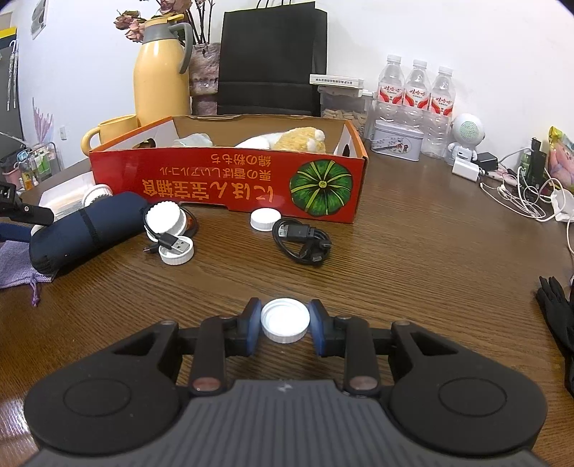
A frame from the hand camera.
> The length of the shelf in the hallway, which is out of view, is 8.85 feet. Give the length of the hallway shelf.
The hallway shelf is 8.85 feet long.
> Tell me the distance between the camera and the worktop at pixel (413,259).
22.6 centimetres
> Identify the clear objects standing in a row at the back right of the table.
They are clear plastic bottles.
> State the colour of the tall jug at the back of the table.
The tall jug is pale yellow.
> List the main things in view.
In view are a wooden table, an open box, a jug, a mug, plastic bottles, a black upright object, small white round objects, white cables, and the dark gripper.
